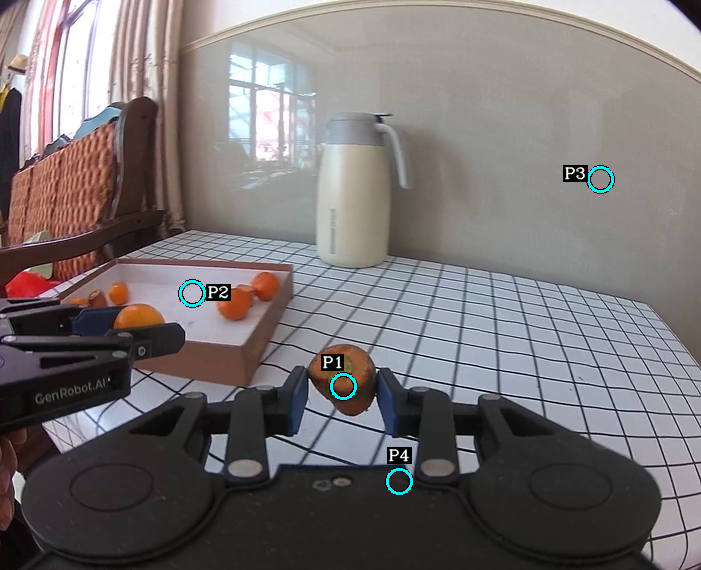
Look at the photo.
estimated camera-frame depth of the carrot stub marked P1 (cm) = 13.3
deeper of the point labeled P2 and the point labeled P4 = point labeled P2
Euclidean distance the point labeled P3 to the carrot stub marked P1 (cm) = 64.0
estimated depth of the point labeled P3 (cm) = 45.0
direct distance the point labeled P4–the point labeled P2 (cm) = 46.5
